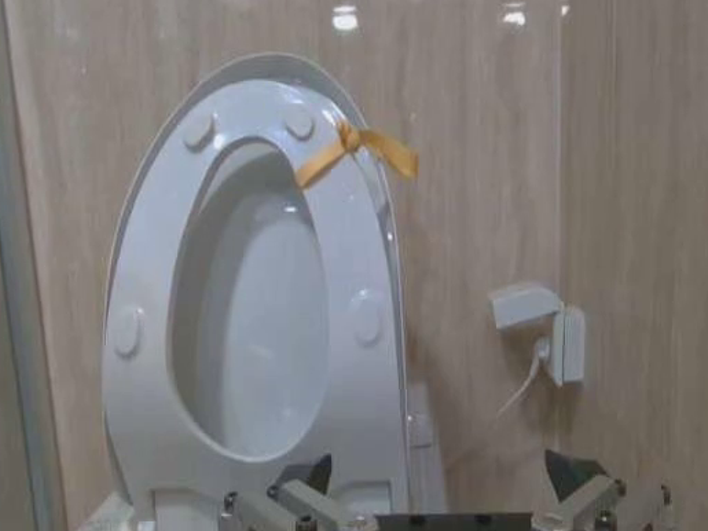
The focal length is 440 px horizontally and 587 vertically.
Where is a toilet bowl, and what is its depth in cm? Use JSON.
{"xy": [252, 356], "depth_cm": 61.6}
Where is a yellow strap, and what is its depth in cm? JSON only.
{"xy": [384, 147], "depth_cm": 55.1}
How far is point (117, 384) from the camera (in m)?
0.539
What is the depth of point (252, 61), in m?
0.600
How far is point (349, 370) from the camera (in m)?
0.524
